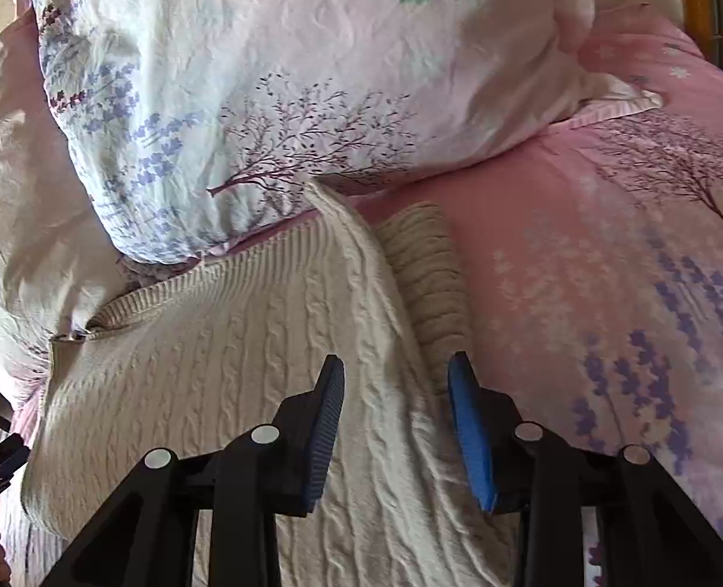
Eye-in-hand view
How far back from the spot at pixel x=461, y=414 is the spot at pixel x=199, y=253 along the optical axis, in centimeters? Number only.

19.0

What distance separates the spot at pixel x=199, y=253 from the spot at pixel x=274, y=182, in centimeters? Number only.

10.9

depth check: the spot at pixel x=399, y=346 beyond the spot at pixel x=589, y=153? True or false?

false

